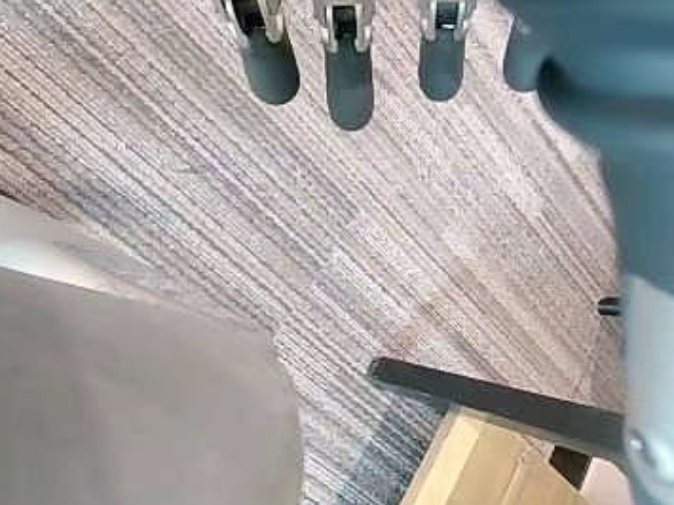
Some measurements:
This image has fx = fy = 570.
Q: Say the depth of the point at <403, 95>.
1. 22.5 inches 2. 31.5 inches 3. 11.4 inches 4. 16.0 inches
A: 1
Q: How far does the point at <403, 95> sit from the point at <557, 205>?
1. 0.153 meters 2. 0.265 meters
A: 2
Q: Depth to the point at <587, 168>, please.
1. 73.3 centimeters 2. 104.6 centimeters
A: 1
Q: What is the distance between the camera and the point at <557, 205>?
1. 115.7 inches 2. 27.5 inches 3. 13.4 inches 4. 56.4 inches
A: 2
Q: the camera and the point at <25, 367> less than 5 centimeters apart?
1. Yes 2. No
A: 2
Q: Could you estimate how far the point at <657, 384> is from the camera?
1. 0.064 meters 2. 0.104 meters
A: 1
